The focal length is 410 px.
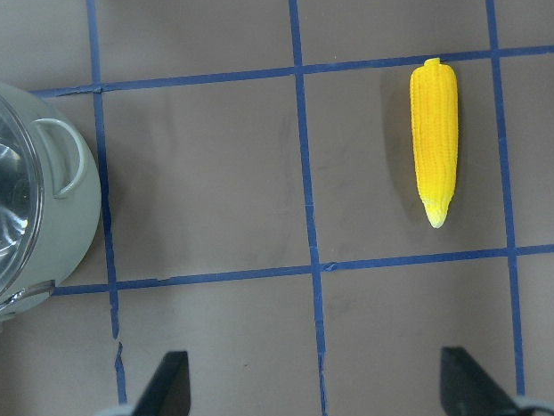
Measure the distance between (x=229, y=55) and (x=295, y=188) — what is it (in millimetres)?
176

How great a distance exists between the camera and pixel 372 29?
0.49 m

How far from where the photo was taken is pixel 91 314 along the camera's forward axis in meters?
0.50

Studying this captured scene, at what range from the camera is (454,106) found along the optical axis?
0.45 meters

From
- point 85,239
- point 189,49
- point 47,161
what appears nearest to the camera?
point 47,161

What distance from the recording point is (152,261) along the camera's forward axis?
1.631 feet

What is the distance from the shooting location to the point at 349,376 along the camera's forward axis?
0.50 metres

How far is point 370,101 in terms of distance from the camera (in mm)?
491

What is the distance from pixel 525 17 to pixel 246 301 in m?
0.47

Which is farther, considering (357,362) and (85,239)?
(357,362)

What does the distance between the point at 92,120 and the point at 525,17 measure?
53.1 cm

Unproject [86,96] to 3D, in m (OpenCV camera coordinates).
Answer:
(-0.226, -0.132, 0.494)

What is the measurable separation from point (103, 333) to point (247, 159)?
0.27 m

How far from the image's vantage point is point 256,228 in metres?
0.49

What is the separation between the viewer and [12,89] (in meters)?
0.40

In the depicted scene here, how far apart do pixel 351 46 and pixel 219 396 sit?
44.9 centimetres

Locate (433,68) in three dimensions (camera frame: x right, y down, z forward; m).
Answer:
(0.171, -0.153, 0.450)

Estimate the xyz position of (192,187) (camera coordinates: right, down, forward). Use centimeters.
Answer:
(-10.0, -2.4, 49.5)

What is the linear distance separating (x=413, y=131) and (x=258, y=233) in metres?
0.21

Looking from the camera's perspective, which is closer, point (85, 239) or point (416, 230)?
point (85, 239)

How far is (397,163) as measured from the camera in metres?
0.49

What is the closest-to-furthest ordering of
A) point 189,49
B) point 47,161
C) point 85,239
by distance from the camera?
point 47,161, point 85,239, point 189,49
